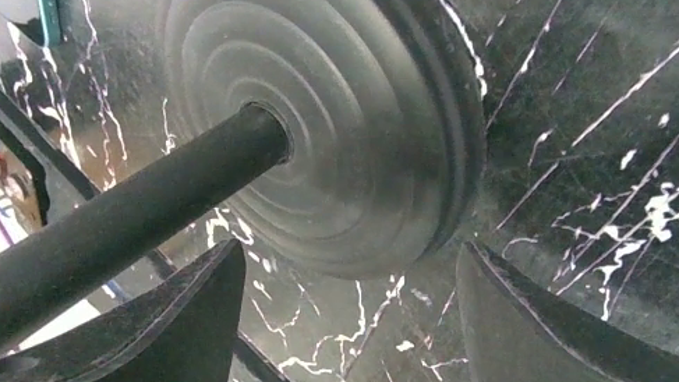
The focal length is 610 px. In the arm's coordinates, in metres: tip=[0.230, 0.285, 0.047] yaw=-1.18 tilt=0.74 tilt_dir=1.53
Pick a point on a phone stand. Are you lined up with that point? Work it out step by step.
Phone stand: pixel (322, 85)
Where the gripper would land if lowered vertically: (399, 216)
Error right in the image ≈ -0.023 m
Error up in the image ≈ 0.032 m
Image right, in the arm's axes = (cos(yaw), sin(yaw)) = (cos(-1.18), sin(-1.18)) = (0.381, -0.925)
Image up, in the arm's axes = (-sin(yaw), cos(yaw)) = (0.925, 0.381)
Move = error right × image right + error up × image up = -0.023 × (0.381, -0.925) + 0.032 × (0.925, 0.381) = (0.021, 0.033) m
Goal = tip + move = (0.230, 0.285) + (0.021, 0.033) = (0.251, 0.318) m
Length of the move = √(0.021² + 0.033²) = 0.039 m
Lined up (within 0.02 m)? 0.039 ≥ 0.02, so no
